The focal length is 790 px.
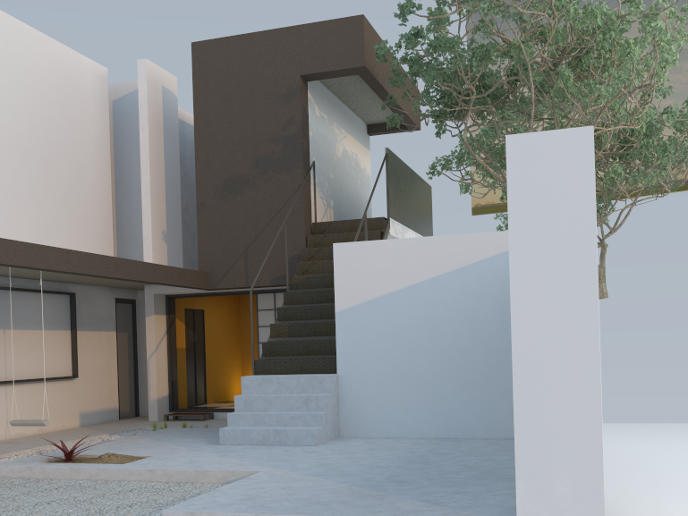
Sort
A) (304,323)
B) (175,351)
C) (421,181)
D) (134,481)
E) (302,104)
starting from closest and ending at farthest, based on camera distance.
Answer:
(134,481) → (304,323) → (302,104) → (175,351) → (421,181)

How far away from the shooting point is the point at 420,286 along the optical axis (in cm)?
884

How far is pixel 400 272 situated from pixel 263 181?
12.2 ft

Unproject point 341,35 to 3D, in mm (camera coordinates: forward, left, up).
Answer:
(11731, 36, 3155)

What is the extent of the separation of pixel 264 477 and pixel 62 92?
322 inches

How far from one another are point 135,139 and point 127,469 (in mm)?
8114

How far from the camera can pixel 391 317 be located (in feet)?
29.2

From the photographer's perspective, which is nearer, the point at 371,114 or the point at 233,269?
the point at 233,269

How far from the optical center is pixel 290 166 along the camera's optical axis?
11.8 meters

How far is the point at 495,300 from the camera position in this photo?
28.1 feet

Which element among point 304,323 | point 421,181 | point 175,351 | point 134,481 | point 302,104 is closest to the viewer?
point 134,481

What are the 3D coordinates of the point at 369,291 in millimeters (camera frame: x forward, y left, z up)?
(9010, -286, -389)

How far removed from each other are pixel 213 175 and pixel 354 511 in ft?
26.5

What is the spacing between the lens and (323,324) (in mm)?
9876

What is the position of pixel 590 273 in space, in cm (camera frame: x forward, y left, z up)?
(443, -138, -9)

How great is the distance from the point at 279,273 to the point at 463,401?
4.10 meters

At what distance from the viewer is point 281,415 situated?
8611mm

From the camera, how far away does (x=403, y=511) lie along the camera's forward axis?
4828 millimetres

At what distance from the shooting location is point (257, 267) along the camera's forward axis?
1180 cm

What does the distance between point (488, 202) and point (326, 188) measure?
37.5 feet

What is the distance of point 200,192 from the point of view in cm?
1221

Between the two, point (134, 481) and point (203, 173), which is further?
point (203, 173)

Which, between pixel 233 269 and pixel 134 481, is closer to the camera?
pixel 134 481
